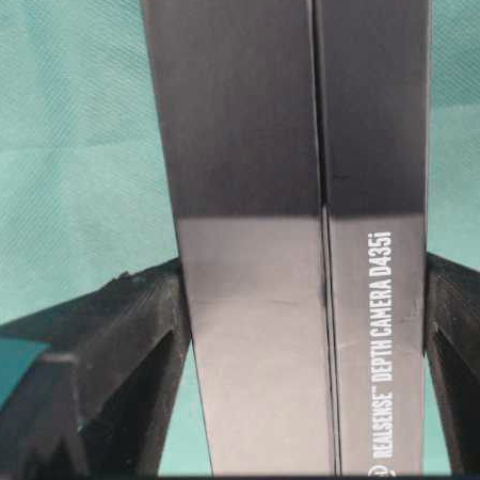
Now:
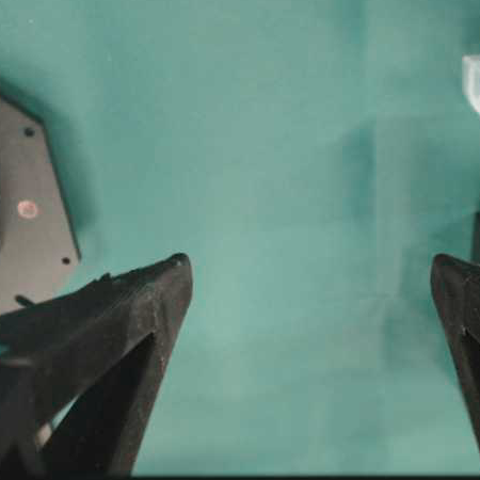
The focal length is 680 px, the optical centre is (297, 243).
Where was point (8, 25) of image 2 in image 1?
out of view
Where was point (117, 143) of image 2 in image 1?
out of view
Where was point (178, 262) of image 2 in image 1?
on the gripper
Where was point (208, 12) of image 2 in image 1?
out of view
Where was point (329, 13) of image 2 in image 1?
out of view
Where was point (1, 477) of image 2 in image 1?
on the gripper
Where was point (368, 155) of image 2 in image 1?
out of view
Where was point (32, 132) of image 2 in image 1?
out of view
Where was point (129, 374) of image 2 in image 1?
on the gripper
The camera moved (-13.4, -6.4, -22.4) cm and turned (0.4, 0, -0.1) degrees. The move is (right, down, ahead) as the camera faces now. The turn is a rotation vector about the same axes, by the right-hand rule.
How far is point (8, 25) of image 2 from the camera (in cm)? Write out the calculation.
In image 1: out of view, so can't triangulate
Estimated depth ≈ 35.1 cm
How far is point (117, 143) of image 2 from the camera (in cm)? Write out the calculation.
In image 1: out of view, so can't triangulate
Estimated depth ≈ 38.5 cm
